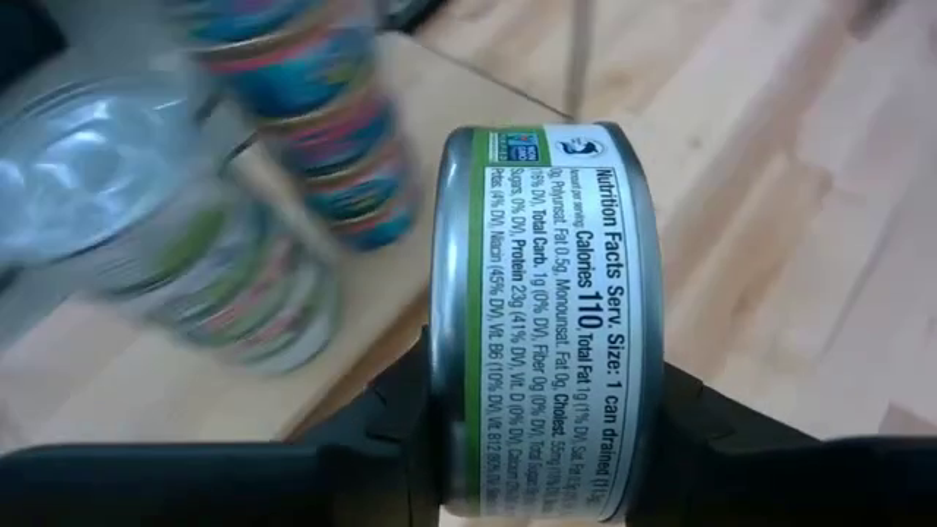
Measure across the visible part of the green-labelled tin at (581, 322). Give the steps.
True size ~ 3.6 cm
Endpoints: (431, 322), (662, 322)
Size in pixels = 662 - 431 = 231 px
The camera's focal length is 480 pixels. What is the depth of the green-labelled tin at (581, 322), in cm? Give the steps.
Depth = focal length * true size / size in pixels = 480 * 3.6 / 231 = 7.5 cm
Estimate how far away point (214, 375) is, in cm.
29.4
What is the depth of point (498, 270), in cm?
7.4
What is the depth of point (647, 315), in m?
0.073
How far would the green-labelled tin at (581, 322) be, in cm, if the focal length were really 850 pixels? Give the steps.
Depth = focal length * true size / size in pixels = 850 * 3.6 / 231 = 13.2 cm
